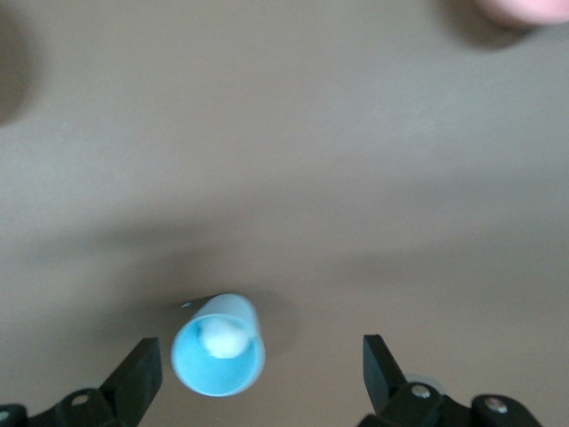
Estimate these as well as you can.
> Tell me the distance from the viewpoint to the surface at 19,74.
~335mm
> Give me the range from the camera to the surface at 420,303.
~379mm
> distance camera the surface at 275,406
~388mm
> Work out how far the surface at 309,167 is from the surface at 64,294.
~293mm
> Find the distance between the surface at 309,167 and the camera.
~356mm
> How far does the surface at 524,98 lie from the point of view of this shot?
~354mm
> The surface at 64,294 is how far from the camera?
~363mm
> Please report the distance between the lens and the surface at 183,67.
~339mm
